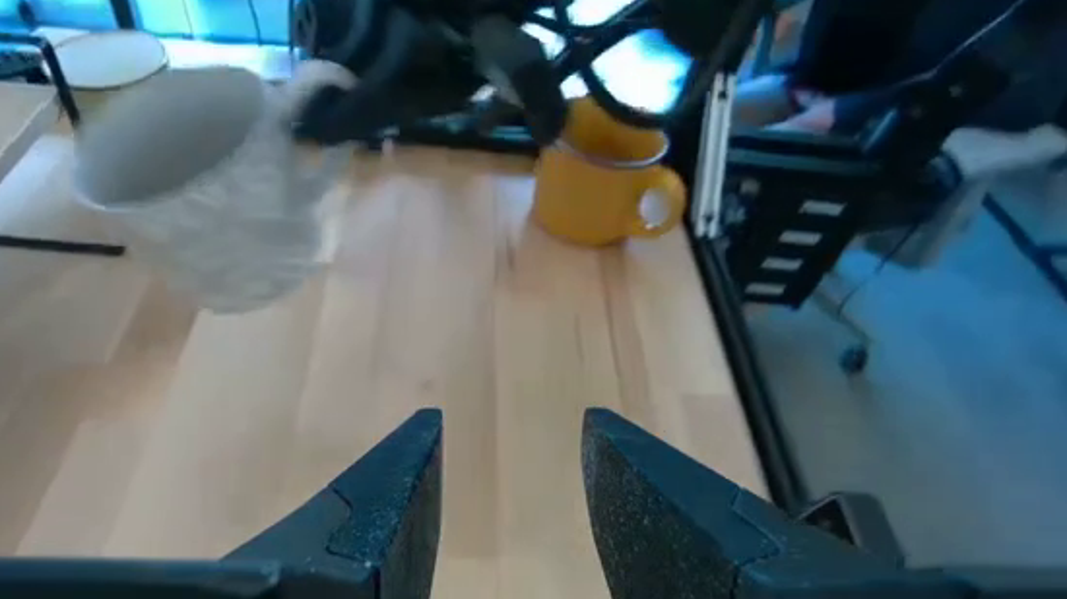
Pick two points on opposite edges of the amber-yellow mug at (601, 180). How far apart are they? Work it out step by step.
Real size ≈ 13.3 cm
Edges: (544, 153), (681, 218)
Size in pixels = sqrt((681 - 544)^2 + (218 - 153)^2) = 152 px
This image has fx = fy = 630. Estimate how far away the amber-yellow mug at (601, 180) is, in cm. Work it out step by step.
Depth = focal length * real size / size in pixels = 630 * 13.3 / 152 = 55.1 cm
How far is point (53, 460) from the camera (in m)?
0.41
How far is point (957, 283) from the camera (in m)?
1.94
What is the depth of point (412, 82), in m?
0.30
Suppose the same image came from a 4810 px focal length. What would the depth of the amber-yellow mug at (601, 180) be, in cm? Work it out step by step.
Depth = focal length * real size / size in pixels = 4810 * 13.3 / 152 = 420.9 cm
